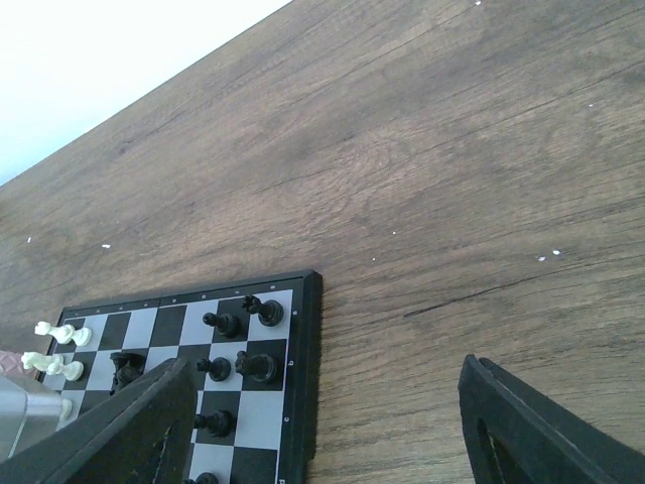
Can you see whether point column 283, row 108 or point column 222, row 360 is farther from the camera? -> Point column 283, row 108.
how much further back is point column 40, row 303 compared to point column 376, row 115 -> Around 12cm.
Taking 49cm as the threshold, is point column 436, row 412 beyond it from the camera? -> No.
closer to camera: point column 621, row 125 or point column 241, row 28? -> Point column 621, row 125.
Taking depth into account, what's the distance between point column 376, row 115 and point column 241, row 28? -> Around 30cm.
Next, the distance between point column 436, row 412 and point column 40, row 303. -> Around 45cm.
